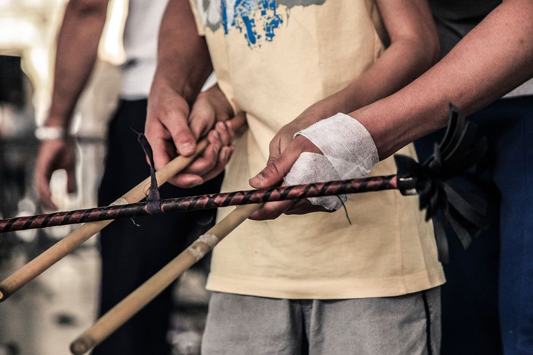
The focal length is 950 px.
Seen from the camera, point (144, 35) lies at a depth of 1.91 meters.
Of the silver wristwatch and the black leather tassel, the one in front from the camera's view is the black leather tassel.
From the viewpoint of this photo, point (310, 248) is 1.34 meters away.
Measured from the camera, point (221, 40) is 1.45 meters away.
